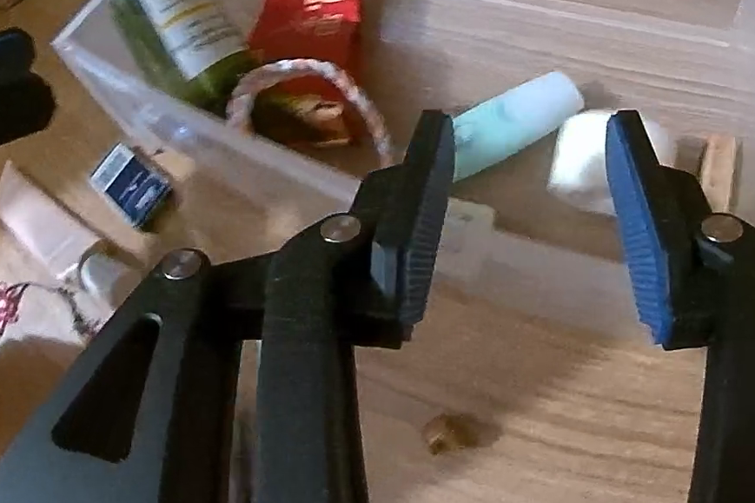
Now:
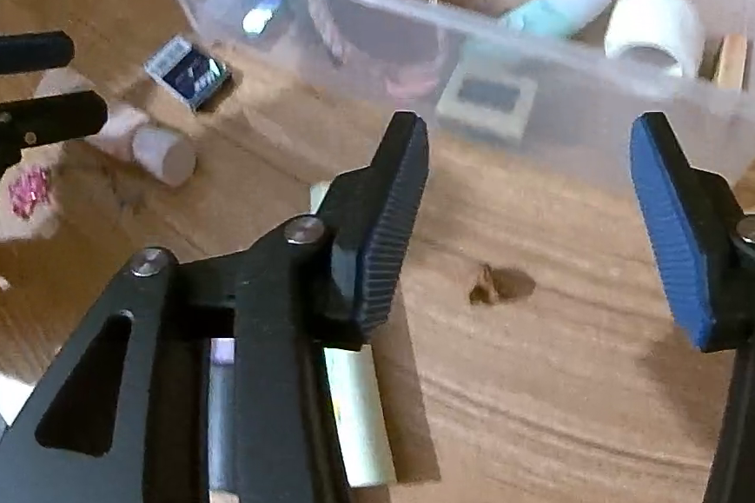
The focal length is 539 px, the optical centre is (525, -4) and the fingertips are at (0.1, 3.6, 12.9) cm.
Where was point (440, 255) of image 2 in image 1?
[398, 401]
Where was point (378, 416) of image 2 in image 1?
out of view
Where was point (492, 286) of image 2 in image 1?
[453, 438]
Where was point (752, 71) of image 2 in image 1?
[742, 180]
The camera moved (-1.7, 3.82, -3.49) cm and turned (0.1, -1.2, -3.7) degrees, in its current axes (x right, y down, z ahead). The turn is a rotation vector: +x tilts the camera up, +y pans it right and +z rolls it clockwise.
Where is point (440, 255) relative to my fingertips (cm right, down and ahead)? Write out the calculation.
Same point in image 1: (398, 401)
Lens distortion: too large to triangulate
Depth by eye ≈ 17.0 cm
Right of the camera ≈ -3.0 cm
Down from the camera ≈ 9.0 cm
From the fingertips = (right, down, depth) - fingertips = (-3.0, 9.0, 17.0) - (0.1, 3.6, 12.9) = (-3.1, 5.4, 4.1) cm
Between the fingers? no
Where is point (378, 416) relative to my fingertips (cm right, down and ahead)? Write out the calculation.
Same point in image 1: out of view, so can't triangulate
Depth by eye ≈ 11.9 cm
Right of the camera ≈ -4.3 cm
Down from the camera ≈ 12.5 cm
From the fingertips = (right, down, depth) - fingertips = (-4.3, 12.5, 11.9) - (0.1, 3.6, 12.9) = (-4.4, 8.9, -1.0) cm
Between the fingers? no
